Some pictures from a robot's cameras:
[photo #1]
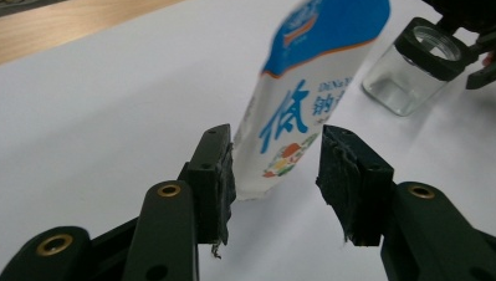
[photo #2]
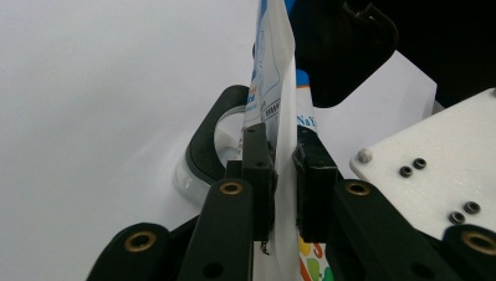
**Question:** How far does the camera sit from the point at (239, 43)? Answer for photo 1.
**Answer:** Around 0.333 meters.

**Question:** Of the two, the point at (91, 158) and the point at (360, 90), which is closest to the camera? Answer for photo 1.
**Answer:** Looks like the point at (91, 158).

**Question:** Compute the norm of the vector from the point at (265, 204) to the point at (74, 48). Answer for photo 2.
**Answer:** The distance is about 0.250 meters.

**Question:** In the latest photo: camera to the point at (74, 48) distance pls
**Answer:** That's 0.243 meters.

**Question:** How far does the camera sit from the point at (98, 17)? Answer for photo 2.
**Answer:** It's about 0.264 meters away.

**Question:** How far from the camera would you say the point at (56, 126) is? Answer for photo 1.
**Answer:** Somewhere near 0.214 meters.

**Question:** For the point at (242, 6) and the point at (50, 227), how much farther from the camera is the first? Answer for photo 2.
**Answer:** The gap is 0.161 meters.

